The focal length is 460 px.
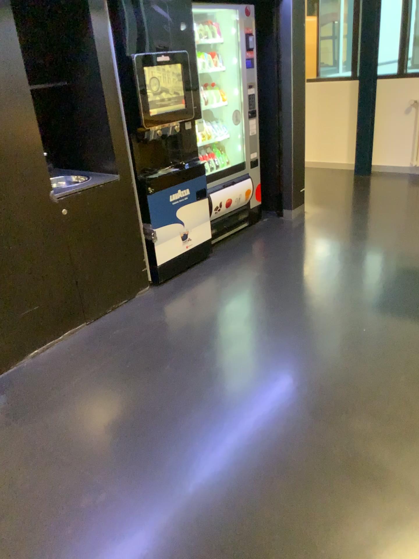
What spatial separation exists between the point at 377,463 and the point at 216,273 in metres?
1.94

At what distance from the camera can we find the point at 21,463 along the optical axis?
1.91 m

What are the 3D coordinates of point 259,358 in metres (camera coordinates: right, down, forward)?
(0.27, 0.45, 2.44)

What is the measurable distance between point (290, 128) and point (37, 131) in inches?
85.4

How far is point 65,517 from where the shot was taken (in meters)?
1.66

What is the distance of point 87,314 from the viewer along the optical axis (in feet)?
9.55

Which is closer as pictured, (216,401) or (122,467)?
(122,467)

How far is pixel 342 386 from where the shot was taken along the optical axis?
2180 mm

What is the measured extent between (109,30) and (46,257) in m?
1.37

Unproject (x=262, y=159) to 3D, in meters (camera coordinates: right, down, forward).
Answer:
(0.49, -1.05, 4.25)

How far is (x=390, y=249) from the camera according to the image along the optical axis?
355 centimetres

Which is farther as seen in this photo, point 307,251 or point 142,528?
point 307,251

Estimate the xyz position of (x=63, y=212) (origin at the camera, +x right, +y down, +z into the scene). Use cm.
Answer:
(-83, -35, 262)

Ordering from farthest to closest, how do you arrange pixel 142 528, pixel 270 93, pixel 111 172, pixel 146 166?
pixel 270 93 > pixel 146 166 > pixel 111 172 > pixel 142 528

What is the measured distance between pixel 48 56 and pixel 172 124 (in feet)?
2.82

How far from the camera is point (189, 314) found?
292cm

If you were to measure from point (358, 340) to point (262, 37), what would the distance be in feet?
8.87

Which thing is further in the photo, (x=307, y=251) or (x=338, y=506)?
(x=307, y=251)

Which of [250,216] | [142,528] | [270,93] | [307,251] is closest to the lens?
[142,528]

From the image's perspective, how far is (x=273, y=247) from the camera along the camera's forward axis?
12.6 ft

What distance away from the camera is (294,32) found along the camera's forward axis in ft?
12.6

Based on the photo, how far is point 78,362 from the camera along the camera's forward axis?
254 centimetres

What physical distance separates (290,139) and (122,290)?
2160 millimetres
